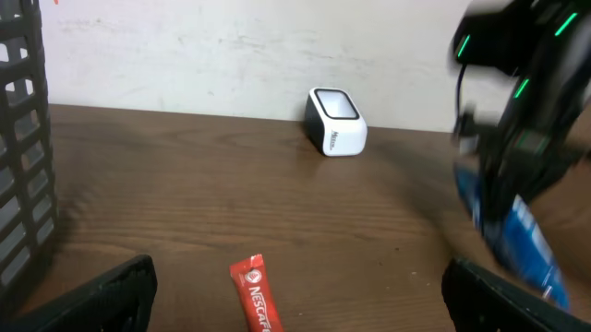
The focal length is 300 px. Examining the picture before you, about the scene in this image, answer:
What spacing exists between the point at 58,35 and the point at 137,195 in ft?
1.081

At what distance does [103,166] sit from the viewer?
399 millimetres

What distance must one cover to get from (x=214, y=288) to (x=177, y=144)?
280mm

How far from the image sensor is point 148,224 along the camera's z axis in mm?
326

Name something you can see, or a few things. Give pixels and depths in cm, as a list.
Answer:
- blue packet (517, 241): 29.3 cm
- red stick (257, 295): 26.6 cm
- scanner (336, 122): 51.2 cm

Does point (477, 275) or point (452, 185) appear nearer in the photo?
point (477, 275)

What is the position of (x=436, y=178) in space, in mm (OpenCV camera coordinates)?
(252, 21, 544)

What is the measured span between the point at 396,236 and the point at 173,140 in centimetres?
37.1

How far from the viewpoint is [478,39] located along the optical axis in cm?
30.7

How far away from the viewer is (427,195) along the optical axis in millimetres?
484

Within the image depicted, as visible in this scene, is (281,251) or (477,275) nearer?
(477,275)

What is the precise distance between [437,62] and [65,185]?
698mm

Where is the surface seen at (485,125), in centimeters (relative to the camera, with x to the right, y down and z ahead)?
(19.0, -4.1, 30.2)

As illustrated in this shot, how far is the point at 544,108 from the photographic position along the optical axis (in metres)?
0.263

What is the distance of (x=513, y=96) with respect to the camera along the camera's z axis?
0.932ft

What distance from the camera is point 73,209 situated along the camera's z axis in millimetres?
325

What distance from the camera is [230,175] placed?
43.4 centimetres
